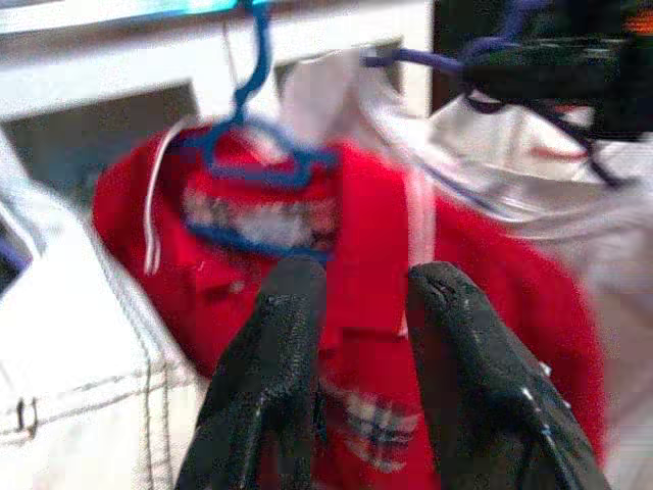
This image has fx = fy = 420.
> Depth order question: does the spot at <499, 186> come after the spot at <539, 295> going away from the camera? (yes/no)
Yes
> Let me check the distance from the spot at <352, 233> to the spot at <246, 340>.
About 5.7in.
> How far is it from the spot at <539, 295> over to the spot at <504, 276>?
Just about 0.7in.
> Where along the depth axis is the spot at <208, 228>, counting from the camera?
10.3in or so.
